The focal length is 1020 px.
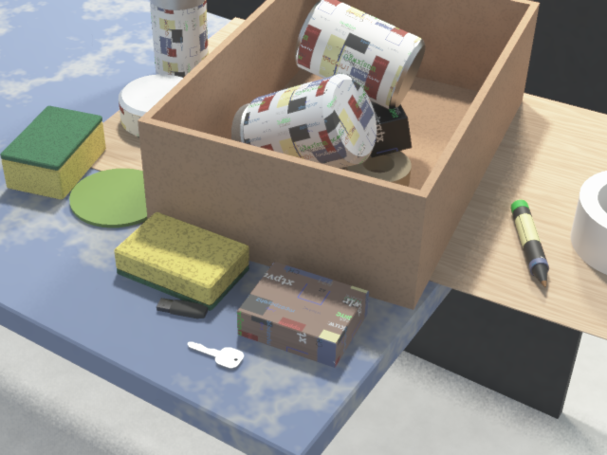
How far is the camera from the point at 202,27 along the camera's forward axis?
111.6 centimetres

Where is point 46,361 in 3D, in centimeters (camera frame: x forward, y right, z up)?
(186.8, -46.6, -24.4)

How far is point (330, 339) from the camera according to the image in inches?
31.66

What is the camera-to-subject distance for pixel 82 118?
102.5 cm

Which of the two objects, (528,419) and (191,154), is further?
(528,419)

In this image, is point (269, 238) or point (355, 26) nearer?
point (269, 238)

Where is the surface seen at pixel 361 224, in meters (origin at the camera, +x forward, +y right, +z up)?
(0.840, 0.048, 0.003)

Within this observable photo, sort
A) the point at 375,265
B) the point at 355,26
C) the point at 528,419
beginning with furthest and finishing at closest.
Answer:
the point at 528,419 > the point at 355,26 > the point at 375,265

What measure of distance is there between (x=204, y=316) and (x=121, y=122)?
0.308 m

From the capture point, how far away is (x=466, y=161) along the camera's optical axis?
3.009ft

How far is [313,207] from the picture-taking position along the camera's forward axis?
851 mm

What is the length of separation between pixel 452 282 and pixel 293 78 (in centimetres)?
37.6

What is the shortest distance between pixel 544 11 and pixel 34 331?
2.786 feet

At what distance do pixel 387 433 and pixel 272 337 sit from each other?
969mm

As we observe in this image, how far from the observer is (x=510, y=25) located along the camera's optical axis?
3.580 feet

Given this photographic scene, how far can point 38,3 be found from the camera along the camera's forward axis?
1.312 meters

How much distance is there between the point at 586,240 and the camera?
91.5cm

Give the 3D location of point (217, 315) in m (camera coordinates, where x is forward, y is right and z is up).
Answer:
(0.865, -0.072, -0.074)

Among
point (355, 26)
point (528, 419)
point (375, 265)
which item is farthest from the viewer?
point (528, 419)

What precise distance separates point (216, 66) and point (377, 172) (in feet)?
0.630

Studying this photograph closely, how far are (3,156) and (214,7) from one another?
808 millimetres

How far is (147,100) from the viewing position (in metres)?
1.063
